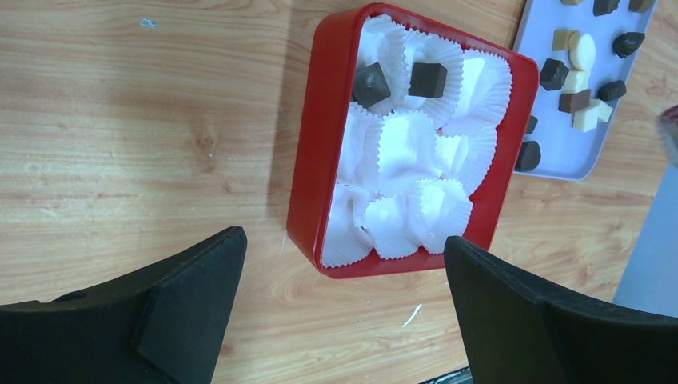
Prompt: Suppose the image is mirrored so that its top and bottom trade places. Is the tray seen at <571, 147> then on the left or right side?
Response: right

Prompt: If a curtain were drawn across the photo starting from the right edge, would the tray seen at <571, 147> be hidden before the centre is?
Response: yes

